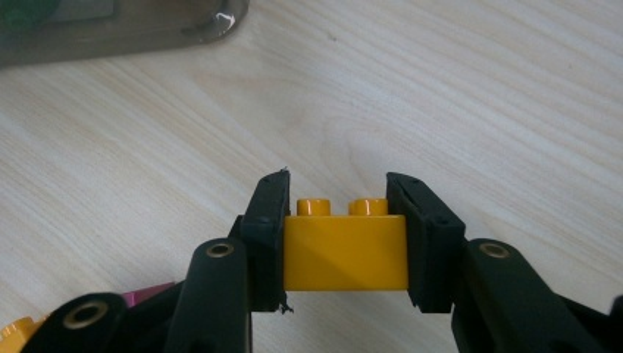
The distance from the camera to the yellow studded brick near <346, 250> is 8.5 centimeters.
The distance separating the surface at <415, 143> and the yellow studded brick near <346, 250> is roughly 9.0 centimeters.
The estimated depth of the surface at <415, 143> from the camera is 15.7 centimeters.
Behind the surface at <456, 284>, at a greater camera distance, sits the surface at <344, 212>, by 7.7 centimeters.
Measured from the camera, the closer of the surface at <310, 284> and the surface at <313, 150> is the surface at <310, 284>.
